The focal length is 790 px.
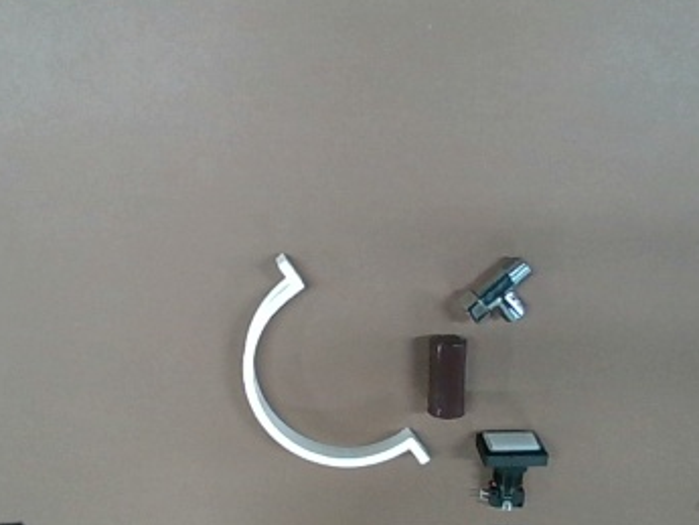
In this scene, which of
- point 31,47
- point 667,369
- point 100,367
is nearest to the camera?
point 31,47

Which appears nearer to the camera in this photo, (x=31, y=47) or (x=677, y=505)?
(x=31, y=47)

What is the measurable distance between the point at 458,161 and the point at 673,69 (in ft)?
0.58

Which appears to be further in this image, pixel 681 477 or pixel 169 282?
pixel 681 477

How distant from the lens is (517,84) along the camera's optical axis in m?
0.60

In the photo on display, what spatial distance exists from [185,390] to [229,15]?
0.952ft

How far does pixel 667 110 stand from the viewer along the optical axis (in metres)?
0.61

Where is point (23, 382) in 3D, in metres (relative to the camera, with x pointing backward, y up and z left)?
(-0.609, -0.095, 0.259)

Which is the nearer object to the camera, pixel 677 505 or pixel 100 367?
pixel 100 367

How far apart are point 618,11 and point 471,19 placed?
0.365 ft

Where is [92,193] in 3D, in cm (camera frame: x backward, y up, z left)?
(-58.7, 5.2, 19.6)

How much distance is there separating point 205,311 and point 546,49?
1.071ft

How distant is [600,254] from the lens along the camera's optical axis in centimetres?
63.0

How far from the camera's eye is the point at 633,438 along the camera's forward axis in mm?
660

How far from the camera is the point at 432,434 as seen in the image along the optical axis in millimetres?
644

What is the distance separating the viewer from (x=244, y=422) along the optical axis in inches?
24.77

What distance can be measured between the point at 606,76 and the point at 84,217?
1.349 ft

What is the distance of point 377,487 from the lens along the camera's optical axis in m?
0.65

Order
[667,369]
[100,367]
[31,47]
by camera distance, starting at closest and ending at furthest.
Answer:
[31,47] → [100,367] → [667,369]

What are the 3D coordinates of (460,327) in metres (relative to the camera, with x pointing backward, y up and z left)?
(-0.630, -0.052, -0.088)

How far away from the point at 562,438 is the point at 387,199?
0.25 metres

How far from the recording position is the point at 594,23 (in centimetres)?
59.7

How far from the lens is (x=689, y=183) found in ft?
2.05
